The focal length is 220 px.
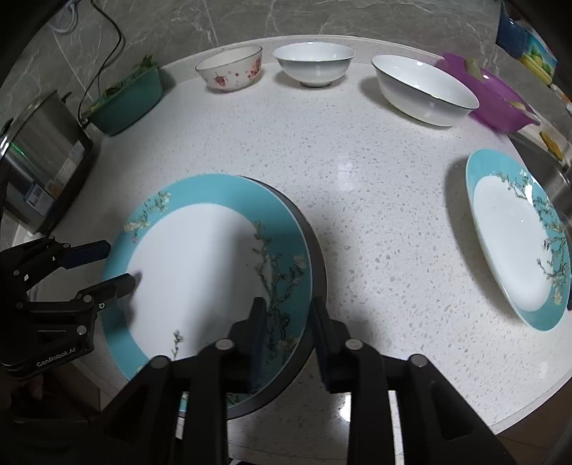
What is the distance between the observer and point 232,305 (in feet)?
0.479

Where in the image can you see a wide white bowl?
[423,89]

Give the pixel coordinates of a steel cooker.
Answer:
(39, 161)

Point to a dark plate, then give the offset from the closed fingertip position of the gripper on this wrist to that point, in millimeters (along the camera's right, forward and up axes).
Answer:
(314, 258), offset (18, 10, 31)

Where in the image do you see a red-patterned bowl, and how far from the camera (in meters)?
[230,70], 0.227 meters

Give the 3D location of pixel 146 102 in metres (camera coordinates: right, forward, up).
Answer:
(-0.271, 0.291, 0.288)

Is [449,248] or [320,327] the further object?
[449,248]

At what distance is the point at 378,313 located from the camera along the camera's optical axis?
0.439 feet

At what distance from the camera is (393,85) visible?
0.574ft

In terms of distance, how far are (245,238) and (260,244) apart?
0.013m

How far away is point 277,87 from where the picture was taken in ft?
0.877

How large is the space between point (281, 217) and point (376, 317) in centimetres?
9.6

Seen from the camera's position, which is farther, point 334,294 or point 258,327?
point 334,294

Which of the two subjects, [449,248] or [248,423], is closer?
[248,423]

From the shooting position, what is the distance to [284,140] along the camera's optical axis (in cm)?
21.2

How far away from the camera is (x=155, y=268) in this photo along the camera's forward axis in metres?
0.164

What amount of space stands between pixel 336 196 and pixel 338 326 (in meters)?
0.115

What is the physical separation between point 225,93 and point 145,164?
0.174 meters

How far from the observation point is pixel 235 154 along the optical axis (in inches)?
8.33

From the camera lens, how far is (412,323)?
0.416ft

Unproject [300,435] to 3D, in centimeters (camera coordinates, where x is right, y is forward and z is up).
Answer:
(1.0, 10.3, -11.9)
